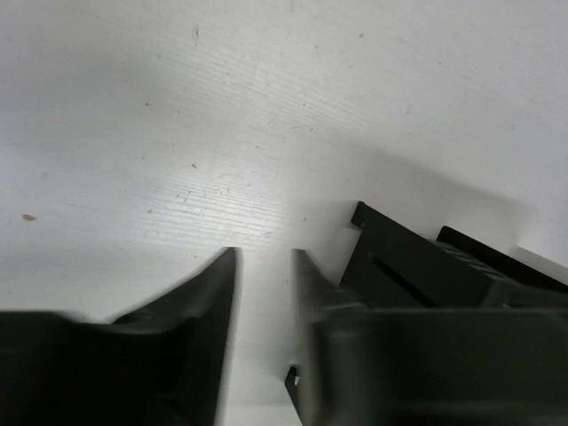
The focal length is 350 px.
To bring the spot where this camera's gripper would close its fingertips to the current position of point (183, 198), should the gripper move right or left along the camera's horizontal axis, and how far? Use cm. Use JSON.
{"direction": "left", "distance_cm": 5.9}

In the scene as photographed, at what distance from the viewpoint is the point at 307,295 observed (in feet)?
0.302

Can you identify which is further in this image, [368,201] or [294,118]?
[368,201]

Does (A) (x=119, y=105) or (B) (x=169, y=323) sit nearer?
(B) (x=169, y=323)

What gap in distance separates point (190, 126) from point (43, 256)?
5.02 inches

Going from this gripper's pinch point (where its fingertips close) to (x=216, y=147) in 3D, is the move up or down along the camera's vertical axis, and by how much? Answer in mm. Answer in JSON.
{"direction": "up", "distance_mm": 63}

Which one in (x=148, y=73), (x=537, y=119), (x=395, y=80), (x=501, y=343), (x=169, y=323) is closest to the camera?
(x=501, y=343)

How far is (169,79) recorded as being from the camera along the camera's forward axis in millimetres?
212

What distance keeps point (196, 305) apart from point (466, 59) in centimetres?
29.3

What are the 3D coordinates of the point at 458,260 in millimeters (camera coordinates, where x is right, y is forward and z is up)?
(100, 191, -24)

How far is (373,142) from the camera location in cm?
27.2

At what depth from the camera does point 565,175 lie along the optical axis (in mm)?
358

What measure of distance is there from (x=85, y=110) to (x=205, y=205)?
0.307 feet

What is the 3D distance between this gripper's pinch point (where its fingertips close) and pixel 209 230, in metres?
0.114

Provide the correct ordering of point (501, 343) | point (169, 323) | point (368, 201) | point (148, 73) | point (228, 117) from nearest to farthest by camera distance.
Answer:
point (501, 343)
point (169, 323)
point (148, 73)
point (228, 117)
point (368, 201)

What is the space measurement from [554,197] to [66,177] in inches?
17.70

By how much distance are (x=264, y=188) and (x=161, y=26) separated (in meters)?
0.121

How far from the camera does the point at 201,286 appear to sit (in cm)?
9.9

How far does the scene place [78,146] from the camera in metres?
0.209

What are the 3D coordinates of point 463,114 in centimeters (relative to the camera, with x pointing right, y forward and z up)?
(15.7, 29.1, 8.5)

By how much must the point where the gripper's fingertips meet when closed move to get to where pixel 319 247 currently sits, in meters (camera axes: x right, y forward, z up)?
(0.041, 0.141, -0.009)

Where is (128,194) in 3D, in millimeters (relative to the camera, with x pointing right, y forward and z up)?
(-98, 228, 14)

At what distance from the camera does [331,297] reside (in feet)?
0.296

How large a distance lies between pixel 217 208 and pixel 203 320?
6.93 inches

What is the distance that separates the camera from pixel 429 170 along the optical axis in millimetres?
300

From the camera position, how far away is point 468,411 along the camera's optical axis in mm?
29
